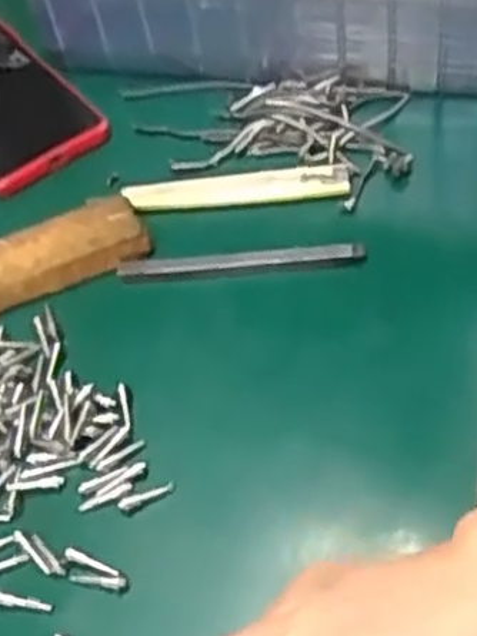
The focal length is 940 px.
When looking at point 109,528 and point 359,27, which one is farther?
point 359,27

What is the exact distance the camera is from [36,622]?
1.243 ft

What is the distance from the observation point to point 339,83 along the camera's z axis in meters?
0.548

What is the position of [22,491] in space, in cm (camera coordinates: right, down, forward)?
(-9.3, 7.6, 41.7)

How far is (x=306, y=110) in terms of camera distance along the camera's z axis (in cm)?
53.7

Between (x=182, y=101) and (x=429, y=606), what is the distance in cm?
36.0

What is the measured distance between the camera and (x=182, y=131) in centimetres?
55.1

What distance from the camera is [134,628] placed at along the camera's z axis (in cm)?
37.5

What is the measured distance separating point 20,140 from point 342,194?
33.8 cm

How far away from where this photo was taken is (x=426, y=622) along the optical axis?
30.2 centimetres

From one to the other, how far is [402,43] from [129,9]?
151 millimetres

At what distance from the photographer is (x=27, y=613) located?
1.254ft

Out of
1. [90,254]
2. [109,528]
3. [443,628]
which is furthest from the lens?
[90,254]

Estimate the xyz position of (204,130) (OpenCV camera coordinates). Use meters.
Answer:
(-0.018, -0.105, 0.549)

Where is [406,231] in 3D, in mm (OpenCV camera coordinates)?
(90, -45, 501)

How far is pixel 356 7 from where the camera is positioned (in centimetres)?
51.2

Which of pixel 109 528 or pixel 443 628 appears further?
pixel 109 528

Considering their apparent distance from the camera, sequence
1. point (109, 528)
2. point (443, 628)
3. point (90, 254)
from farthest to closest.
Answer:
1. point (90, 254)
2. point (109, 528)
3. point (443, 628)

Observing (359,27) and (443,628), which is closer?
(443,628)

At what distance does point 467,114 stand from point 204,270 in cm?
18.9

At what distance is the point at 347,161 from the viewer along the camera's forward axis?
520mm

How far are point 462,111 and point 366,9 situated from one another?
0.274 ft

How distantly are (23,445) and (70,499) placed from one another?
3.6 centimetres
